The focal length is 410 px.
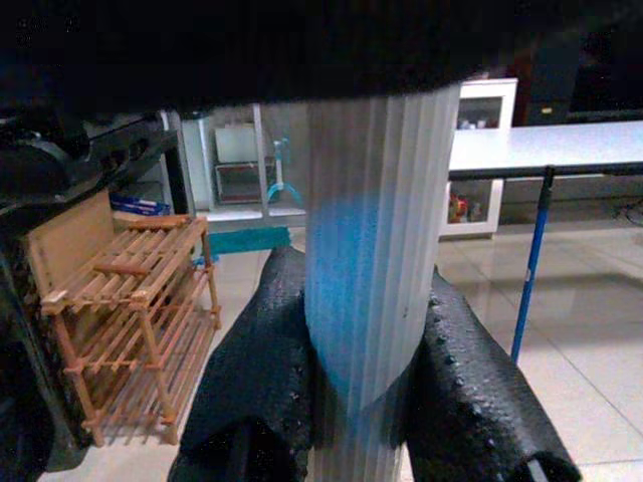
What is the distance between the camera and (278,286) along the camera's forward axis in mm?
75

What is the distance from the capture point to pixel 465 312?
0.087 m

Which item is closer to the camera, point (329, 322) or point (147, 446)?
point (329, 322)

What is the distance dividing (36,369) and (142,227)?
490mm

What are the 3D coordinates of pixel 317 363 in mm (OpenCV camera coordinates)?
(0, 20, 65)

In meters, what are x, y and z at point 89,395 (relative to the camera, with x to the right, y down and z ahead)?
(-0.607, 0.413, 1.063)

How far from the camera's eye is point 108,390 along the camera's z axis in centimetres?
113.0

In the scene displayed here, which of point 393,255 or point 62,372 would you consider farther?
point 62,372

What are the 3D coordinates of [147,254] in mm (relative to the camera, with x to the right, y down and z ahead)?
(-505, 48, 1177)

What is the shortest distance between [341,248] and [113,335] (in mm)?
1246

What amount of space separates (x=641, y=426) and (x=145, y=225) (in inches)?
58.88

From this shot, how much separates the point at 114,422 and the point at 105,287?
40.9 cm

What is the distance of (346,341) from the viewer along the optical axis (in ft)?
0.200

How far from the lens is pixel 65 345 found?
942 mm

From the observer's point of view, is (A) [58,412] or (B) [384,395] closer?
(B) [384,395]

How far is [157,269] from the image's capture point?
1.026 metres

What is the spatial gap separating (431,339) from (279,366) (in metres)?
0.025

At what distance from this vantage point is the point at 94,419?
1.037 metres

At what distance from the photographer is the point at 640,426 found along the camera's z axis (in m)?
1.047

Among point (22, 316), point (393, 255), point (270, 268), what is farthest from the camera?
point (22, 316)

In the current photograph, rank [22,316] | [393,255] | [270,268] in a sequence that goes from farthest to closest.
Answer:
[22,316], [270,268], [393,255]

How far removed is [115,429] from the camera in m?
1.091

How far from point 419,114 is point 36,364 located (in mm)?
1146
